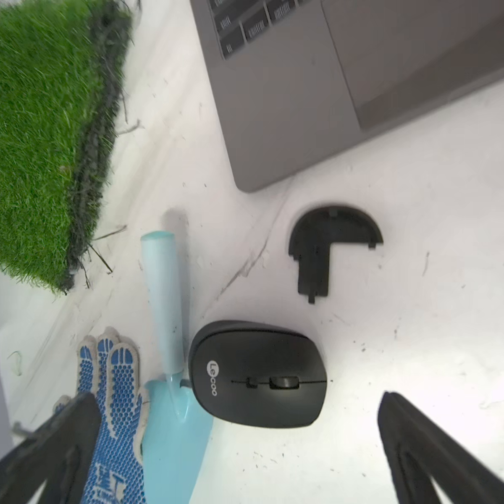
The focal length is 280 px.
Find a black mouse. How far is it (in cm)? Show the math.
Pixel: (256, 374)
Opposite edges: (188, 363), (326, 387)
Size in pixels = √((326 − 188)² + (387 − 363)²) = 140 px
Physical size ≈ 9.2 cm
Depth = focal length × physical size ÷ size in pixels = 280 × 9.2 ÷ 140 = 18.4 cm
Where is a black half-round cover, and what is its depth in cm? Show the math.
Pixel: (325, 242)
Opposite edges: (298, 270), (362, 211)
Size in pixels = √((362 − 298)² + (270 − 211)²) = 87 px
Physical size ≈ 5.2 cm
Depth = focal length × physical size ÷ size in pixels = 280 × 5.2 ÷ 87 = 16.7 cm
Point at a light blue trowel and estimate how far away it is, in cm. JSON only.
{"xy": [168, 326], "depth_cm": 21.3}
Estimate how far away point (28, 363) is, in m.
0.341
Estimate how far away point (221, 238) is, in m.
0.214
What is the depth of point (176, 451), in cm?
21.4
